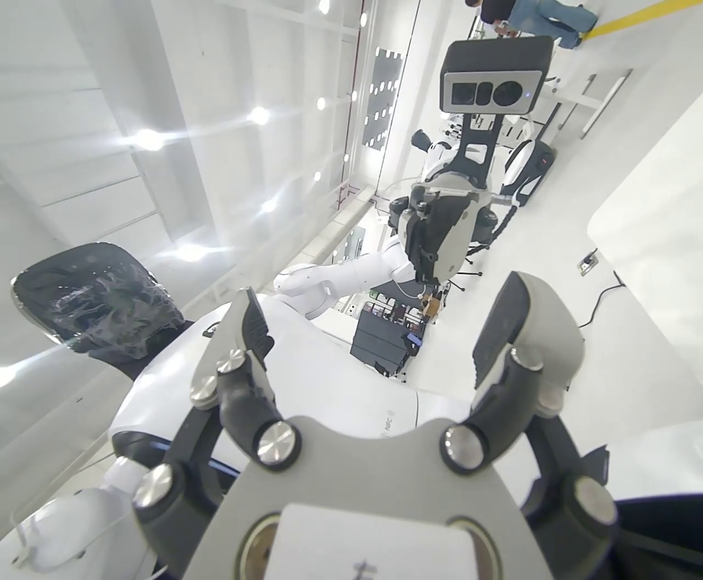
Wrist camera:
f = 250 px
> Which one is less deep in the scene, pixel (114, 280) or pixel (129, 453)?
pixel (129, 453)
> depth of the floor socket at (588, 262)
1.48 metres
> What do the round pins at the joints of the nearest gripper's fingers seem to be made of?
Shiny metal
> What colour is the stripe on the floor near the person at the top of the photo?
Yellow
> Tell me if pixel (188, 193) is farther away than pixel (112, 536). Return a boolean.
true
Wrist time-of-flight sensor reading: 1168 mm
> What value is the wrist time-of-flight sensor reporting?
The wrist time-of-flight sensor reports 1168 mm.
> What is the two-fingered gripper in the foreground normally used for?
Grasping and holding objects
